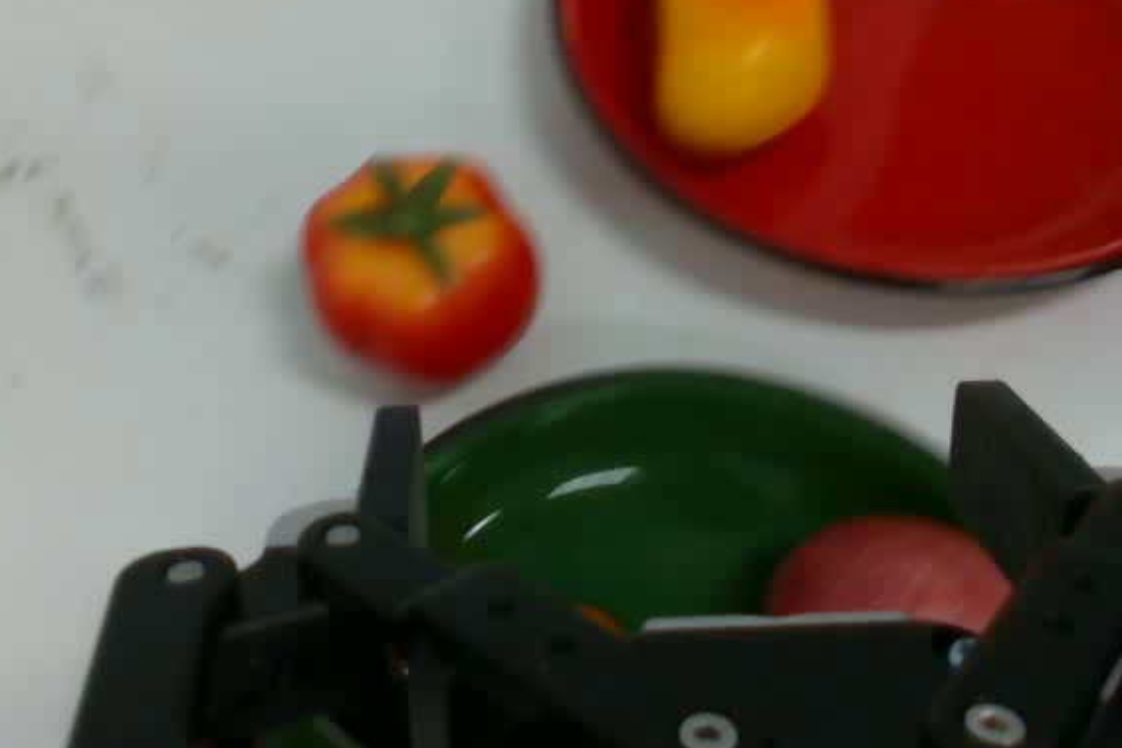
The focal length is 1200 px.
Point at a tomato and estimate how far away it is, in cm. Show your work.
Location: (421, 264)
Endpoints: (348, 178), (493, 359)
Size in pixels = √((493 − 348)² + (359 − 178)²) = 232 px
True size ≈ 7.0 cm
Distance from the camera = focal length × true size ÷ size in pixels = 1200 × 7.0 ÷ 232 = 36.2 cm
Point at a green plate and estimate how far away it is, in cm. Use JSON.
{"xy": [686, 475], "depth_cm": 35.1}
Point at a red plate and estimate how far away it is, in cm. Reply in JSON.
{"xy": [964, 157], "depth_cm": 42.4}
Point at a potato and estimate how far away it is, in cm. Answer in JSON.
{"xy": [883, 566], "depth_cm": 28.8}
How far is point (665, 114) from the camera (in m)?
0.404
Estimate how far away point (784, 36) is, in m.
0.392
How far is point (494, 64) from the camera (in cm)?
45.3
